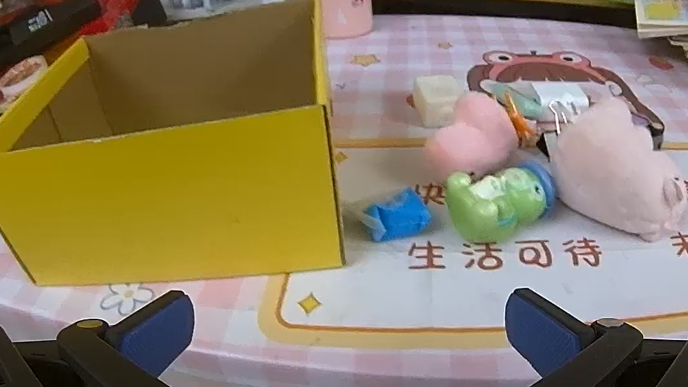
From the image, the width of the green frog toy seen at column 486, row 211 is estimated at 44 millimeters.
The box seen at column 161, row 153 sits 248 millimeters from the camera.
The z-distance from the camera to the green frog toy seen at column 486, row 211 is 290 millimeters.
